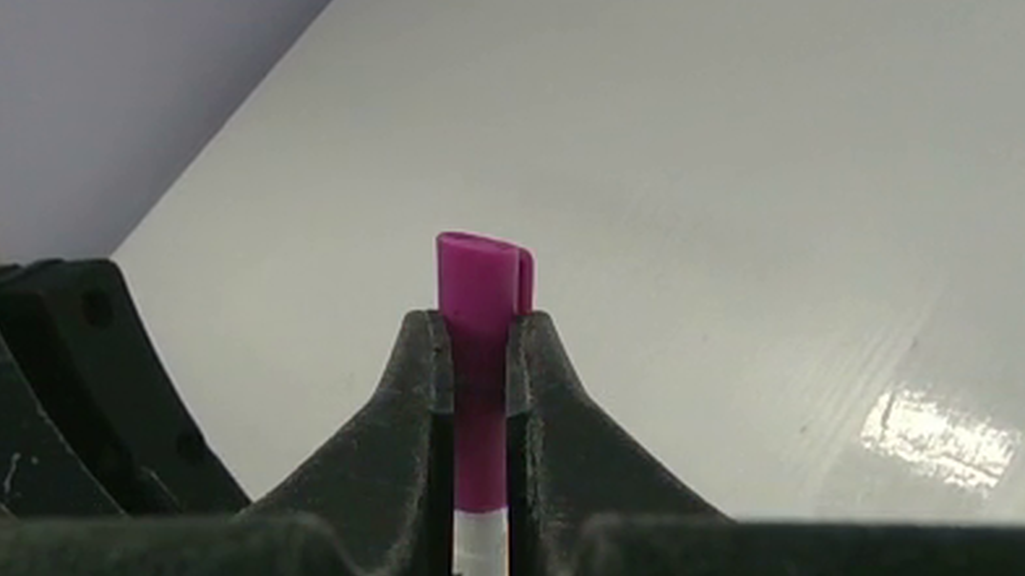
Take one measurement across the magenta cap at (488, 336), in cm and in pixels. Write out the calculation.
True size ~ 3.6 cm
Edge pixels: (484, 239), (496, 510)
Size in the image = sqrt((496 - 484)**2 + (510 - 239)**2) = 271 px
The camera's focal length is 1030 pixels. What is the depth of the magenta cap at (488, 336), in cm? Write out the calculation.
Depth = focal length * true size / size in the image = 1030 * 3.6 / 271 = 13.7 cm
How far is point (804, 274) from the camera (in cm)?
40.5
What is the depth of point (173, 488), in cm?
18.6
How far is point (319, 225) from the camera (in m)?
0.608
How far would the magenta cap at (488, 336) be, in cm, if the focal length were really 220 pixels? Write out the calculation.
Depth = focal length * true size / size in the image = 220 * 3.6 / 271 = 2.9 cm
